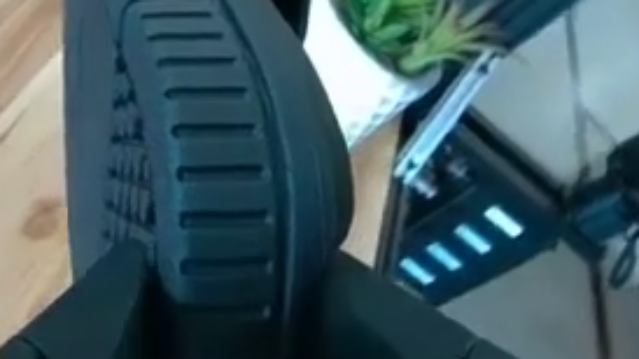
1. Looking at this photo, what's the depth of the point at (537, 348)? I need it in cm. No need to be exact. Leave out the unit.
264
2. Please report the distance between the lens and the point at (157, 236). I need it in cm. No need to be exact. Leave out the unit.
9
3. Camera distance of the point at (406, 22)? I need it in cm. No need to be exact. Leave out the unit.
61
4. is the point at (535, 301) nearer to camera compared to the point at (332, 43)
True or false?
false
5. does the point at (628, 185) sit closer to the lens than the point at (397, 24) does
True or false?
false
